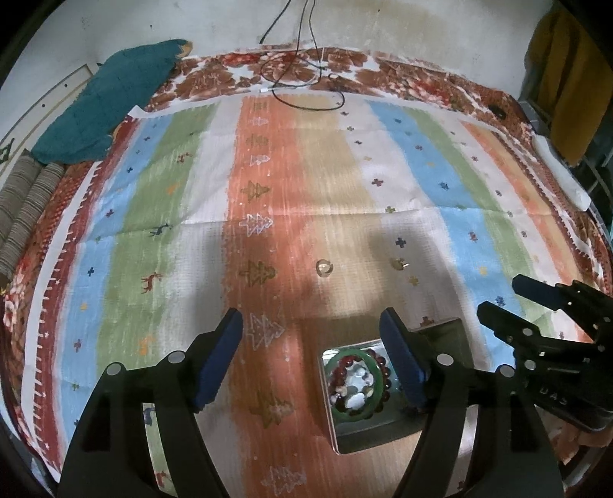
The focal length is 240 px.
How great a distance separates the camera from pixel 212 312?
0.758ft

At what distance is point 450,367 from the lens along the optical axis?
6.8 centimetres

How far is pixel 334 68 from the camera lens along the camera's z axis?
59.7 cm

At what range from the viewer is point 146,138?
0.396 meters

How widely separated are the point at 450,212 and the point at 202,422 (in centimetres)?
44.4

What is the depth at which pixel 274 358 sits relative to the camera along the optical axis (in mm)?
212

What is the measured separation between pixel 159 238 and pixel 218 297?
128 millimetres

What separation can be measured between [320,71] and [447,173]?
519 millimetres

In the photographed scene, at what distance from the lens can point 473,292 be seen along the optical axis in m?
0.267

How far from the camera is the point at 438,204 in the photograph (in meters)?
0.343

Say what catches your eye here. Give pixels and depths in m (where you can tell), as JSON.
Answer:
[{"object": "green bangle", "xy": [354, 414]}, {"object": "striped cloth", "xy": [307, 184], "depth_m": 0.341}, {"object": "teal cloth", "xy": [115, 100]}, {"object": "black cable", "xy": [303, 73]}, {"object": "metal tin", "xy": [331, 416]}]

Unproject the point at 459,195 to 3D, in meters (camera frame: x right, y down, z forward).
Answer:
(0.273, -0.105, 0.363)

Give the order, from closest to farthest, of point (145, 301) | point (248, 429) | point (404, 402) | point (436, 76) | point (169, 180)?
point (248, 429), point (404, 402), point (145, 301), point (169, 180), point (436, 76)

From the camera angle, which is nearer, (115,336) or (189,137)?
(115,336)

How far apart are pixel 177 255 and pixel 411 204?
1.118 ft

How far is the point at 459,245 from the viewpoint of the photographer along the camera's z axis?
30.6cm

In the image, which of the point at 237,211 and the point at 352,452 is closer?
the point at 352,452

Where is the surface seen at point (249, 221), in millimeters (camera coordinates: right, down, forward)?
(-78, -40, 296)
